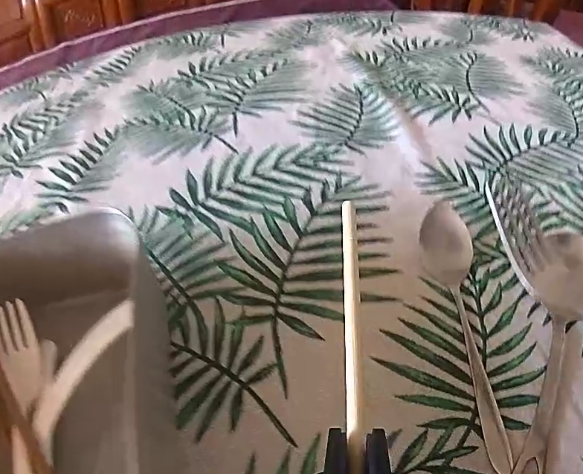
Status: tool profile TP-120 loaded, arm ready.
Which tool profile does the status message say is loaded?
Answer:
TP-120
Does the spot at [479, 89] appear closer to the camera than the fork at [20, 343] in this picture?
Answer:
No
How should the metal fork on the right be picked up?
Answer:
Grip it by the handle, not the tines.
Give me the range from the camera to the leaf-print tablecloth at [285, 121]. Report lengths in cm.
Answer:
~34.4 cm
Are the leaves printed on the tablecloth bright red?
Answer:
No, they are green.
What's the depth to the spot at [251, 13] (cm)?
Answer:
~94.1 cm
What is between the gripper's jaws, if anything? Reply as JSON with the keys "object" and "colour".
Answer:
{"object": "thin straight stick", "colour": "pale beige"}
